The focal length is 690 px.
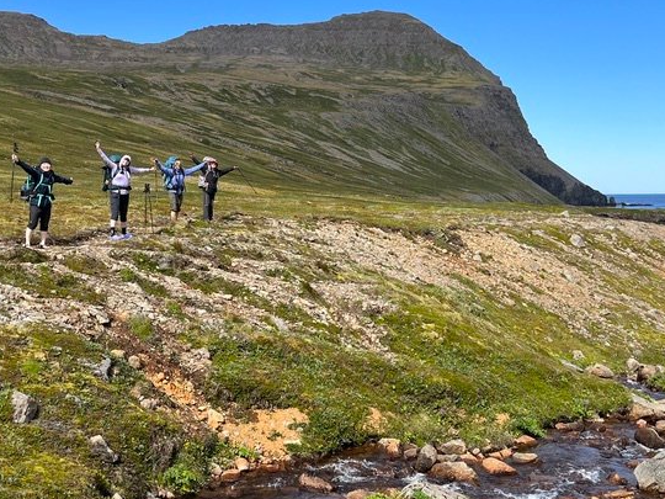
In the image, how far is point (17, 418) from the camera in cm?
2159

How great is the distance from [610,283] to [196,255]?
117 ft

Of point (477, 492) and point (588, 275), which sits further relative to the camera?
point (588, 275)

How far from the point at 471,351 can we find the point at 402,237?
744 inches

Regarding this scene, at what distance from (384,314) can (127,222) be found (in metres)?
16.1

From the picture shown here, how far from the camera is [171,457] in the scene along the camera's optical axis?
22939 millimetres

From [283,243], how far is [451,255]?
15030mm

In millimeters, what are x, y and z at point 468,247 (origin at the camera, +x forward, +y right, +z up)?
(53672, 10577, 103)

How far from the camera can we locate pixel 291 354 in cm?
2996

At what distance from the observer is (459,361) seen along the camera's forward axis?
32962 millimetres

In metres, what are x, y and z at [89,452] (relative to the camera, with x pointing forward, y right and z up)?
(21.27, -7.55, -6.34)

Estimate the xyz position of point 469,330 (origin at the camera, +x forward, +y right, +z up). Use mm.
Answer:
(36949, 7398, -4427)

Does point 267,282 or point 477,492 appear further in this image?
point 267,282

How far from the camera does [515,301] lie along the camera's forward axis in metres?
46.3

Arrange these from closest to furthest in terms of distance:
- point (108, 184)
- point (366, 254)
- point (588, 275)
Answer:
point (108, 184) → point (366, 254) → point (588, 275)

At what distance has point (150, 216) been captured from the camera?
159ft

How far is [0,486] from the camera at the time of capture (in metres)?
18.4

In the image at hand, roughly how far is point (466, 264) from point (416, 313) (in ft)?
48.2

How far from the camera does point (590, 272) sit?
56460 mm

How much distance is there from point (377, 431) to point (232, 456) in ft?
20.7

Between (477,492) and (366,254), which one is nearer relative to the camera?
(477,492)

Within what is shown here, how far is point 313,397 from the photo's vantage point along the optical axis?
27.8 metres

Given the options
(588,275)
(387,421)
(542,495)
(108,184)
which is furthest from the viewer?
(588,275)
